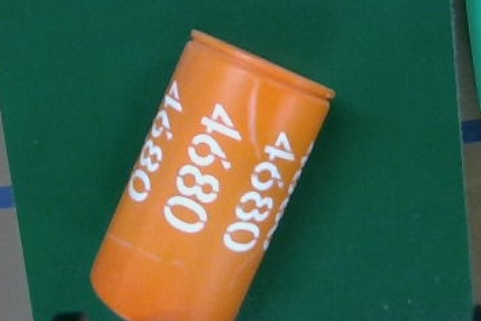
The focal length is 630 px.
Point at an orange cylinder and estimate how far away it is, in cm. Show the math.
Location: (228, 144)
Edge pixels: (136, 164), (276, 225)
Apparent span = sqrt((276 - 136)^2 + (225 - 164)^2) = 153 px
True span ≈ 4.3 cm
Distance from the camera = focal length * true span / apparent span = 630 * 4.3 / 153 = 17.7 cm
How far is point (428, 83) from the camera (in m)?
0.205
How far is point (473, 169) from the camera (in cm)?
27.8
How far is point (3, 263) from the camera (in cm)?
28.8
